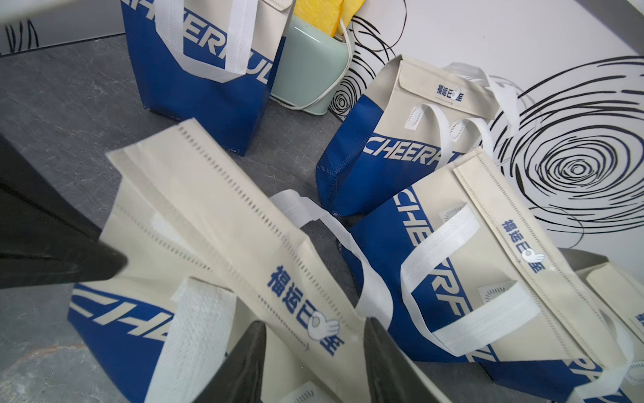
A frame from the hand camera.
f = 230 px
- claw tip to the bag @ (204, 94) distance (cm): 34.9
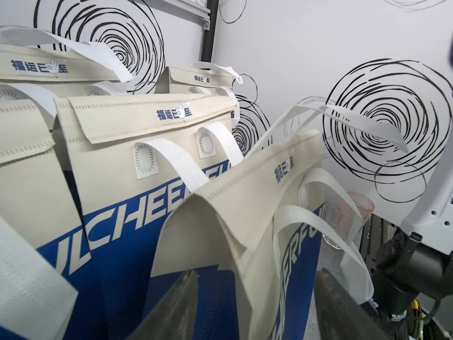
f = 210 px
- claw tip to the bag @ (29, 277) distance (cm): 11.5
